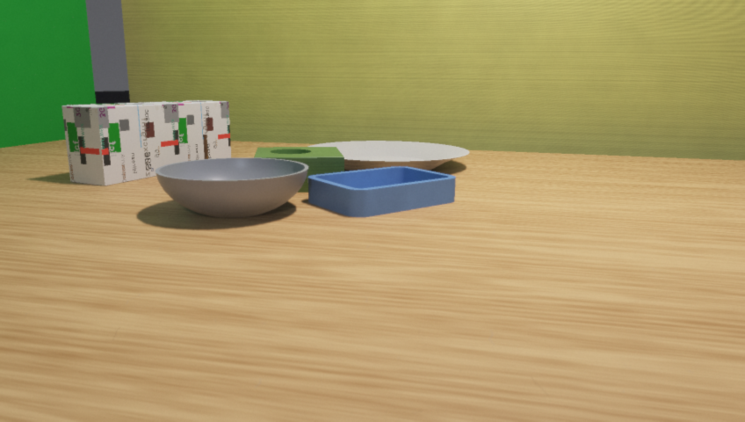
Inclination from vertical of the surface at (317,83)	0 degrees
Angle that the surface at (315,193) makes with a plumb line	0 degrees
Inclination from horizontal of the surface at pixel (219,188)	74 degrees
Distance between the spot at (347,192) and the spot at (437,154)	337 millimetres
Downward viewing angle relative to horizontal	13 degrees
